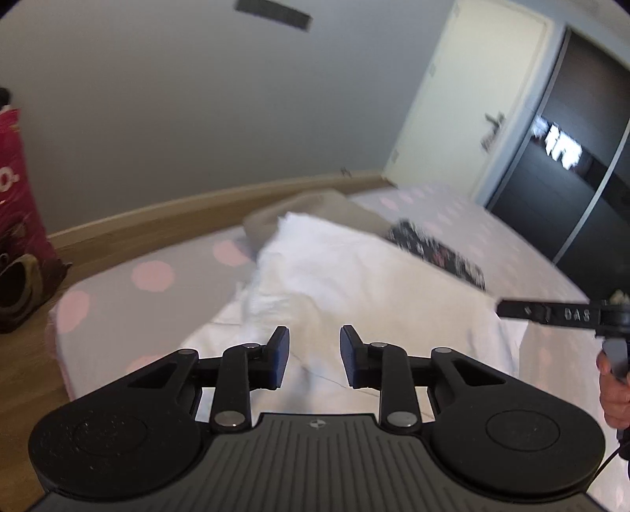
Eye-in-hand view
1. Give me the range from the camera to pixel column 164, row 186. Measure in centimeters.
116.0
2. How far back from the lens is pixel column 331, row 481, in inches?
1.7
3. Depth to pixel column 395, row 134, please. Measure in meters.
2.249
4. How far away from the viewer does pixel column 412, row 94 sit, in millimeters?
2028
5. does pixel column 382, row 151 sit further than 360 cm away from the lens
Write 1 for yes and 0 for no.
0
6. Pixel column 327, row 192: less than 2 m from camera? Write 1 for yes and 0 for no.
1
